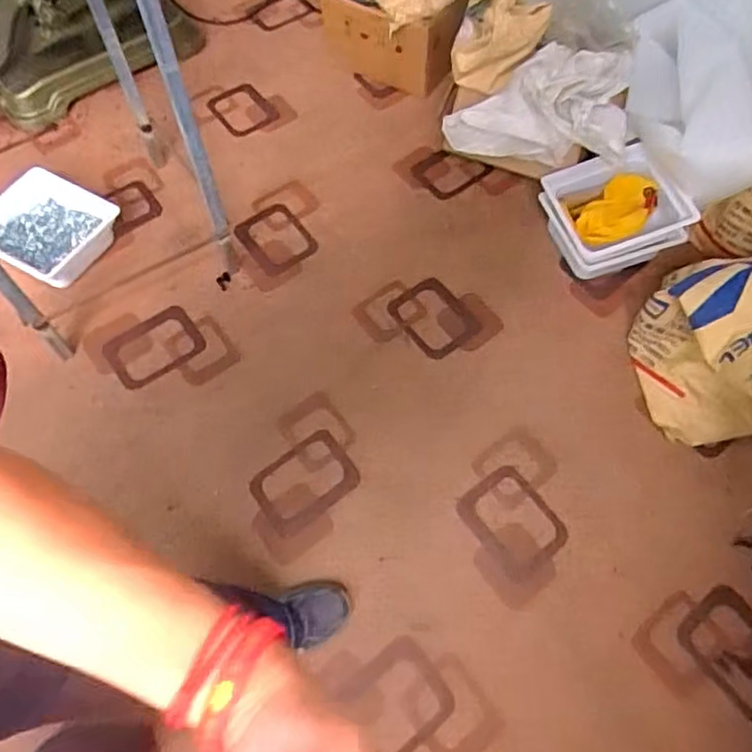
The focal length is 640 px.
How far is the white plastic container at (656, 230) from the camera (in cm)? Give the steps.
Edge pixels: (553, 243), (686, 195)
True size ≈ 30.9 cm
Size in pixels = √((686 − 553)² + (243 − 195)²) = 141 px
Depth = focal length × true size ÷ size in pixels = 640 × 30.9 ÷ 141 = 140.3 cm
